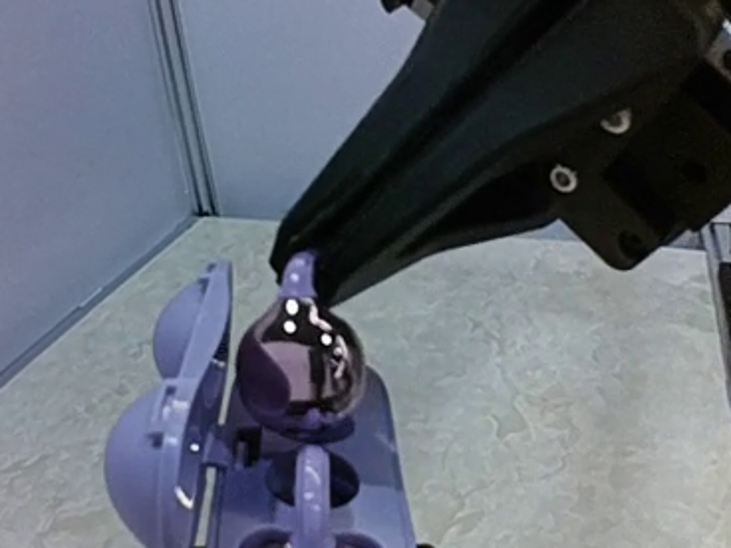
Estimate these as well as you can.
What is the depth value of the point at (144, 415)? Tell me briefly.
The range from the camera to the point at (144, 415) is 3.1 in.

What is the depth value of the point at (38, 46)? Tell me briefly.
The range from the camera to the point at (38, 46) is 27.4 in.

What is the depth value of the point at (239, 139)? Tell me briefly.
The range from the camera to the point at (239, 139) is 38.8 in.

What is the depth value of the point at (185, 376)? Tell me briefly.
The range from the camera to the point at (185, 376) is 3.3 in.

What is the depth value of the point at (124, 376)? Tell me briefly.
The range from the camera to the point at (124, 376) is 25.9 in.

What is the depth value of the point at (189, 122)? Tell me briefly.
The range from the camera to the point at (189, 122) is 38.6 in.

